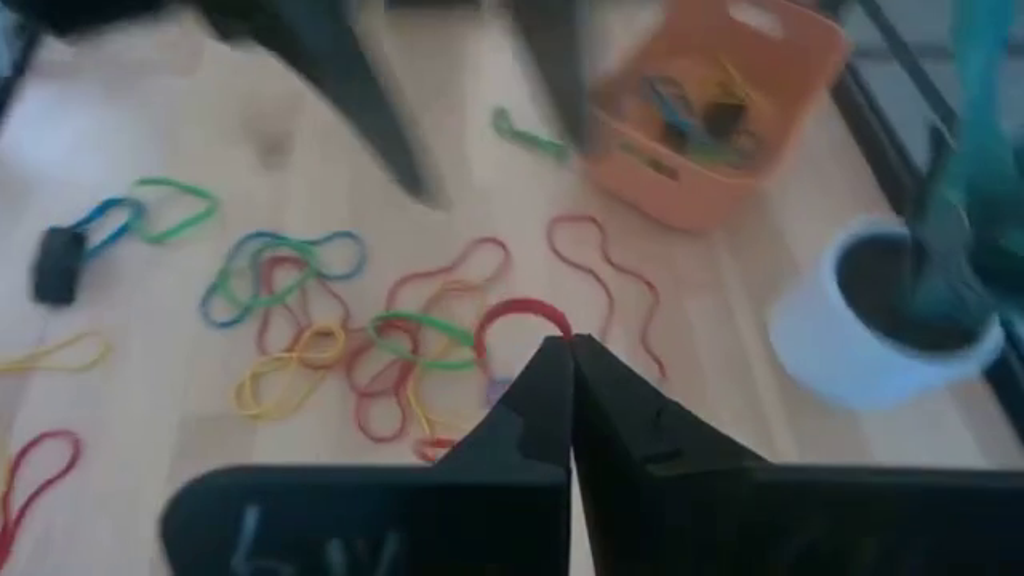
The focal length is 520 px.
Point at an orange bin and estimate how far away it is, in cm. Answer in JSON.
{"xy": [762, 45], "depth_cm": 43.7}
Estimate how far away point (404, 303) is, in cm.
35.5
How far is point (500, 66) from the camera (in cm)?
47.3
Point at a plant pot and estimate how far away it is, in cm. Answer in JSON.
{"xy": [861, 352], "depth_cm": 28.9}
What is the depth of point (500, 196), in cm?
40.3
